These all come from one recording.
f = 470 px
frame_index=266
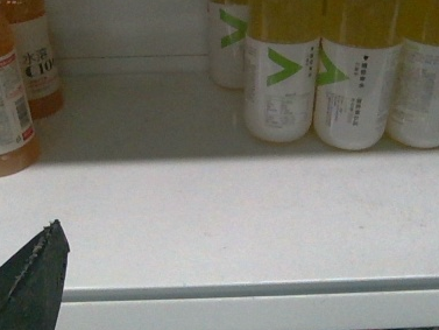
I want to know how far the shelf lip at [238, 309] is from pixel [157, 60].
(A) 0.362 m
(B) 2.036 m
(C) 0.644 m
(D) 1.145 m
A
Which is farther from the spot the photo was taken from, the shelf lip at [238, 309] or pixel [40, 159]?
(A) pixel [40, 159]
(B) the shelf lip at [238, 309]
A
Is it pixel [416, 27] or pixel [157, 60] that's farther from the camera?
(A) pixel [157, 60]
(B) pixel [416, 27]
A
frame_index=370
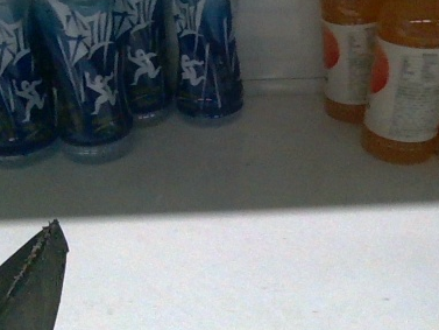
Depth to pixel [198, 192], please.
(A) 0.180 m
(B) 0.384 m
B
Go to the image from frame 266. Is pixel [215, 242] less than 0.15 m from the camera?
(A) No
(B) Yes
A
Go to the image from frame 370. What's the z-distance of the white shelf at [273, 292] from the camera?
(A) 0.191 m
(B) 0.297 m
B
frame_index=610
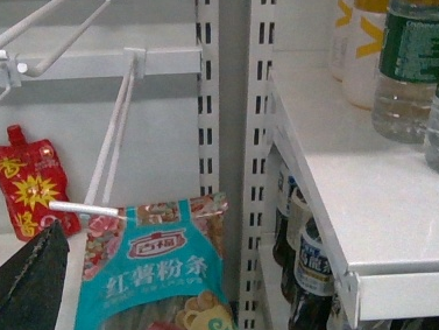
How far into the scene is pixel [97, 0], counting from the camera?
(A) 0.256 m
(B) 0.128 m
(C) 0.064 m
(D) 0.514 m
D
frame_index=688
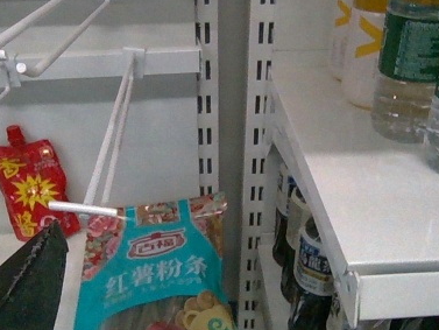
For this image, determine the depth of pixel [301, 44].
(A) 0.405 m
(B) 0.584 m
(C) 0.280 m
B
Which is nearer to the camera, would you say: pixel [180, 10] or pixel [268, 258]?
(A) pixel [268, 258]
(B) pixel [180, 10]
B
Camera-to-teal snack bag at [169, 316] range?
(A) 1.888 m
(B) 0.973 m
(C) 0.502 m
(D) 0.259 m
C
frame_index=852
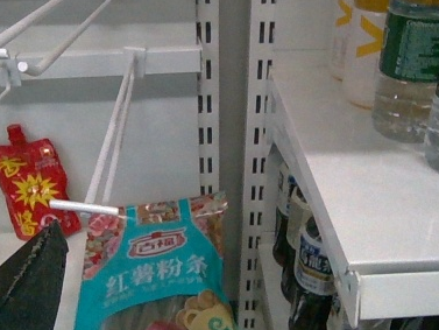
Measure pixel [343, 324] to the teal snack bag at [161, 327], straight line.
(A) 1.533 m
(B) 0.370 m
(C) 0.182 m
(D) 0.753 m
C
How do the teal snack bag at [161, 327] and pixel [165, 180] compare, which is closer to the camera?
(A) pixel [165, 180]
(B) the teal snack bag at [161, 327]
B
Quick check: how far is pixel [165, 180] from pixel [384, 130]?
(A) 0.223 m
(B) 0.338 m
B
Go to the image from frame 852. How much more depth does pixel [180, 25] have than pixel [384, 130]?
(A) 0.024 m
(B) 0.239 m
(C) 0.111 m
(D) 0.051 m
C
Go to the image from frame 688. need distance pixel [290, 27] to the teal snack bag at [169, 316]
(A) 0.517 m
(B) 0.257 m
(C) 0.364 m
C
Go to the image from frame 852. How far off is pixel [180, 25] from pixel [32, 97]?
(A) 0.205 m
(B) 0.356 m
A
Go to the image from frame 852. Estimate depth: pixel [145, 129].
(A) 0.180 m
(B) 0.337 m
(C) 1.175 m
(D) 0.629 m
D
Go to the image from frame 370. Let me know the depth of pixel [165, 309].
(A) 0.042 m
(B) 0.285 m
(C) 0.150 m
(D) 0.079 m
B
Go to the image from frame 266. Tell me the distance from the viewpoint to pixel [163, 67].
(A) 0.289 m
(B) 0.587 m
B
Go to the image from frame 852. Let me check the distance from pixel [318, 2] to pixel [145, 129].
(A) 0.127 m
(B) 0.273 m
B
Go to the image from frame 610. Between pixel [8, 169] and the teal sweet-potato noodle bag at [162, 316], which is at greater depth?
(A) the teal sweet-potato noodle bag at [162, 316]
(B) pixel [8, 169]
B
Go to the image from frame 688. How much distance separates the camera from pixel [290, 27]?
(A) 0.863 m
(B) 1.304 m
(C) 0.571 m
C
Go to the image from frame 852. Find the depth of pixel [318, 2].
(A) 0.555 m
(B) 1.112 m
A
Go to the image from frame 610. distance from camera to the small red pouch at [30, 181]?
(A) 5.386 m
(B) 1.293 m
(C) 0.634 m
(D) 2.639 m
C
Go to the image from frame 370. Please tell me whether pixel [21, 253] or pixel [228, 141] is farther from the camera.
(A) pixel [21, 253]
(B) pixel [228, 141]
B
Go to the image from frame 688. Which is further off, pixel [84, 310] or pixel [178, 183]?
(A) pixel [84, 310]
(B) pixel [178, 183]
B
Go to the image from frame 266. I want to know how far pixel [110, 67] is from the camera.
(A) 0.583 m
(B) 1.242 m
A
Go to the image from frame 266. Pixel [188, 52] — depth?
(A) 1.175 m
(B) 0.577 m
B
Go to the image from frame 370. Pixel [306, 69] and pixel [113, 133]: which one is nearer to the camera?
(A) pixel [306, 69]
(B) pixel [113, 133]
B
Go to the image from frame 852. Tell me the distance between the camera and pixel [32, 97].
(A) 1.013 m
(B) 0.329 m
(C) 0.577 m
C
